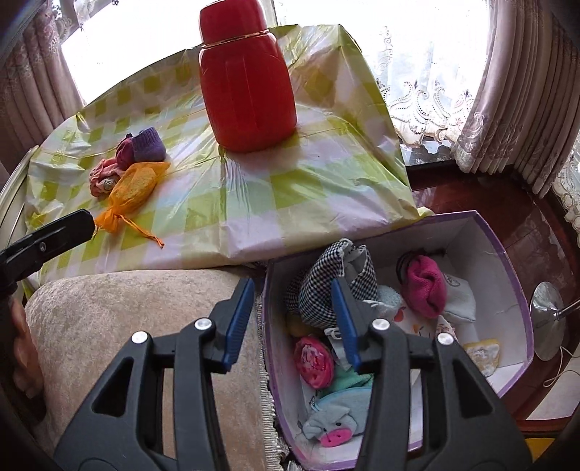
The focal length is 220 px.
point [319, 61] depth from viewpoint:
0.319 m
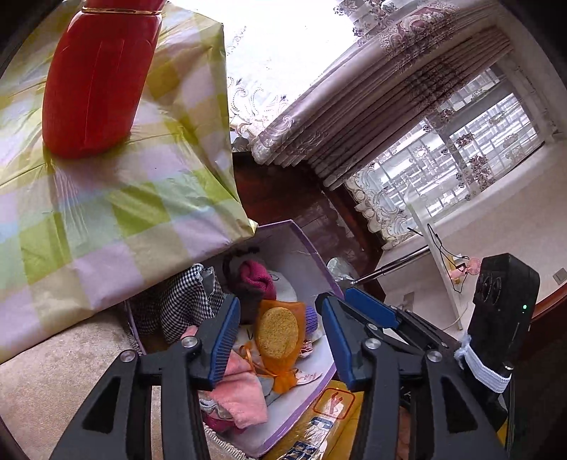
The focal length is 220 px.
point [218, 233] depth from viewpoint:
0.244 m
